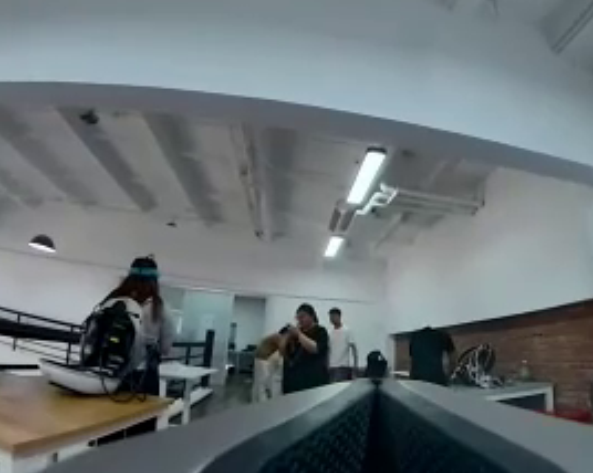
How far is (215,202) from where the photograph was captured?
8145mm

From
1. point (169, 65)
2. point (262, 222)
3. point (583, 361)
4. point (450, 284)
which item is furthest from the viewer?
point (262, 222)

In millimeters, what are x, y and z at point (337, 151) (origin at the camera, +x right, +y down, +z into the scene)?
(629, -1371, 5200)

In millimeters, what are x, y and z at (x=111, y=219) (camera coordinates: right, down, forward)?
(-4892, -401, 8621)

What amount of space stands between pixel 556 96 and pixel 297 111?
2204 mm

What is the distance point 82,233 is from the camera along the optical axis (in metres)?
8.484

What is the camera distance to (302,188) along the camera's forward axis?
658.7 cm

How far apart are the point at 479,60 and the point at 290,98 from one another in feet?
5.109

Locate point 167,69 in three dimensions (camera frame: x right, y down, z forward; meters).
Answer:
(-0.908, -1.100, 2.108)

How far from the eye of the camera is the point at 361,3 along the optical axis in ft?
7.481

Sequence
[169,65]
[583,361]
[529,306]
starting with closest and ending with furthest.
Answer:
1. [169,65]
2. [583,361]
3. [529,306]

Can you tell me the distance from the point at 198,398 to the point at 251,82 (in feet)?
22.297

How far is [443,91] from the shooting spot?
2080 millimetres

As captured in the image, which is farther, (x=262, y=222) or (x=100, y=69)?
(x=262, y=222)

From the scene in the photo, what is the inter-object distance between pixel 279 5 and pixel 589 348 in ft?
14.750

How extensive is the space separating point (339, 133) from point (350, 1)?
1159 millimetres

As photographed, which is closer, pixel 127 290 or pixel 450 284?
pixel 127 290

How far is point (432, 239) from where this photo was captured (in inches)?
247.44

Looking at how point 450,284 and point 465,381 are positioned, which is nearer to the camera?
point 465,381

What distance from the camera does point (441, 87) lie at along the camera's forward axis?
209.2 cm

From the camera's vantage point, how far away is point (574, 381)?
9.039ft

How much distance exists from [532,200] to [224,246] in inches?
284.82

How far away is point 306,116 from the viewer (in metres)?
2.130
